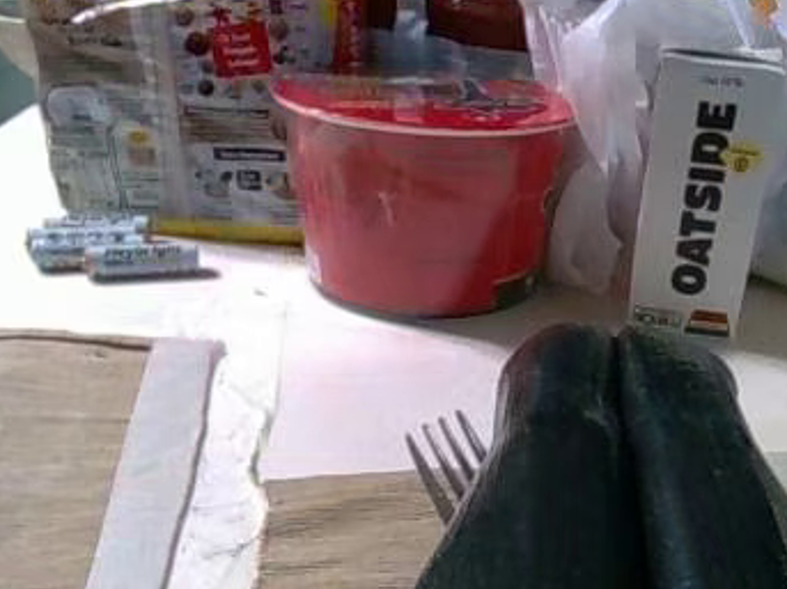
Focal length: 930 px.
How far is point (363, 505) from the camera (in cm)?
26.6
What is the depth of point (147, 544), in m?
0.242
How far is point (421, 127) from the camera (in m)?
0.346
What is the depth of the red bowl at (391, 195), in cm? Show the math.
Physical size ≈ 10.1 cm
Edge pixels: (298, 193), (546, 200)
Size in pixels = √((546 − 298)² + (200 − 193)²) = 248 px
Depth = focal length × physical size ÷ size in pixels = 930 × 10.1 ÷ 248 = 37.9 cm
